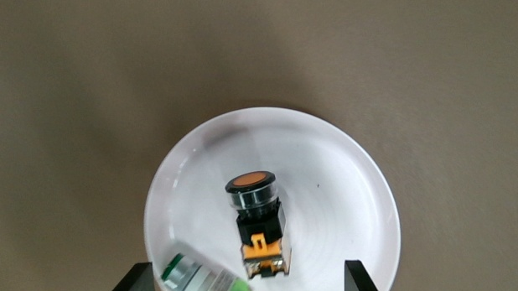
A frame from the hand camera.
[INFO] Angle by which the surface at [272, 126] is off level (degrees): 29°
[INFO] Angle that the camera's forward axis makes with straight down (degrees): 11°
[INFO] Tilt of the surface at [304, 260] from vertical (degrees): 87°
